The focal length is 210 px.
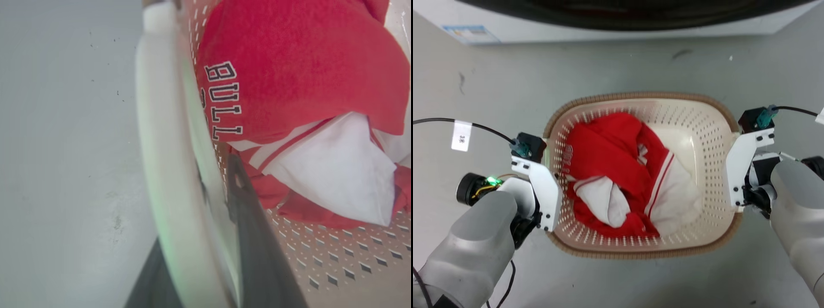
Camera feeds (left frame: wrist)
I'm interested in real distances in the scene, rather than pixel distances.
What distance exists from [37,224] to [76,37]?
248mm

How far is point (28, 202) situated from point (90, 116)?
0.144 metres

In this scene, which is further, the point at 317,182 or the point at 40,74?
the point at 40,74

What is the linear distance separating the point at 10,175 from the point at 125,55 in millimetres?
215

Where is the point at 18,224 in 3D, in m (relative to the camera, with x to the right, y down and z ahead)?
(-0.249, 0.095, 0.294)

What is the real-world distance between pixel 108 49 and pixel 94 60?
0.069 ft

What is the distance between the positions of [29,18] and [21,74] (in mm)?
66

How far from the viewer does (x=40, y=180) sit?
11.29 inches

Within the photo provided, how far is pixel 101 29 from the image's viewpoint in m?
0.253

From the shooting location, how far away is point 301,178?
0.496ft

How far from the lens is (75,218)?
29.8cm

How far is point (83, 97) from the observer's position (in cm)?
27.1

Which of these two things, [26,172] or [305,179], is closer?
[305,179]

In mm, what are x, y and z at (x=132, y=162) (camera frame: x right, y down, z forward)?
(-94, 12, 285)

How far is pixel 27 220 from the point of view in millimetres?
294

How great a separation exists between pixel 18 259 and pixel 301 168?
0.369 metres

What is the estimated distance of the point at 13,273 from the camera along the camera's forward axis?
11.11 inches

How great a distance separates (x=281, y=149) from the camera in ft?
0.493

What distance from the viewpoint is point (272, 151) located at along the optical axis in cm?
15.1

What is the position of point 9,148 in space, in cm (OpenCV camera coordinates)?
(-24.8, -0.7, 27.8)

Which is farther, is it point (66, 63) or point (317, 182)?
point (66, 63)
